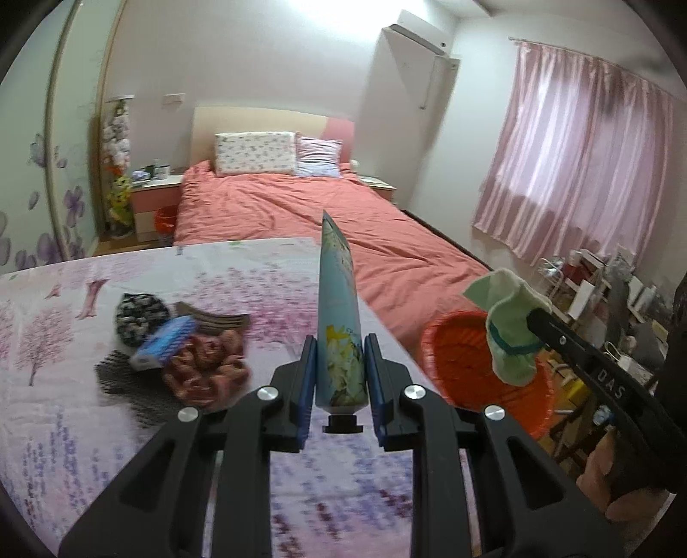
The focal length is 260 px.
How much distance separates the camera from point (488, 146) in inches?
85.32

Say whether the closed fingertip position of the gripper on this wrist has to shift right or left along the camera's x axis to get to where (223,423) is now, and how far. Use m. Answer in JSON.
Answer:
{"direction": "left", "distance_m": 0.036}

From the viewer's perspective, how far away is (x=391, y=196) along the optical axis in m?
2.585

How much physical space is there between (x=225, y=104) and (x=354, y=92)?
1.207 metres

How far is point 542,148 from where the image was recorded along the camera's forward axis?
1.628m

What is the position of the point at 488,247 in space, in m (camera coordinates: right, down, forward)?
(1.491, -0.325, 2.397)

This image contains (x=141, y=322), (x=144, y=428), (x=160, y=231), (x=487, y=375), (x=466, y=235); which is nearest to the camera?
(x=144, y=428)

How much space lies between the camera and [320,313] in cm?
11.8

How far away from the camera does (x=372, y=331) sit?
357mm

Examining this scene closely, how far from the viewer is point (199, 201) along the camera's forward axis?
1240mm

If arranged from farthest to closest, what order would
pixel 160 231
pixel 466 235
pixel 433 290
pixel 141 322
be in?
1. pixel 466 235
2. pixel 160 231
3. pixel 433 290
4. pixel 141 322

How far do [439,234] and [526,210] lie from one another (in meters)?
1.145

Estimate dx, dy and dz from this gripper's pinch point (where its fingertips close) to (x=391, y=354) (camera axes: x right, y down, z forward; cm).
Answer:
(6.3, 6.1, 19.7)

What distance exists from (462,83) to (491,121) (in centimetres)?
64.8

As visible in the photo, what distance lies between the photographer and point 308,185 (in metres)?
1.828

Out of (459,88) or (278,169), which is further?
(459,88)

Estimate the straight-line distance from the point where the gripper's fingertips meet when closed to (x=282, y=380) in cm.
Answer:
5.0

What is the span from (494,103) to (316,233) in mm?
2464

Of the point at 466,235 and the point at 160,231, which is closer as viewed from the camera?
the point at 160,231

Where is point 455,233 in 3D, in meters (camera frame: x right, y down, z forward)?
(1.258, -0.513, 2.729)

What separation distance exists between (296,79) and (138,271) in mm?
2220

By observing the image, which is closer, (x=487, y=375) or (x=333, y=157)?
(x=487, y=375)

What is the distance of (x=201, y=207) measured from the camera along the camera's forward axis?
3.906ft

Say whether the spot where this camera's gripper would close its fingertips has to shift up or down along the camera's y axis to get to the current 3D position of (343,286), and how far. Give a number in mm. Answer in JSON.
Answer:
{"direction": "up", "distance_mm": 32}

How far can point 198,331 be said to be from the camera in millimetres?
278

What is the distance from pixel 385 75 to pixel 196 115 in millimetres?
1850

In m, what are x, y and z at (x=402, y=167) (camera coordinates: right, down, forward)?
(0.695, -1.313, 2.851)
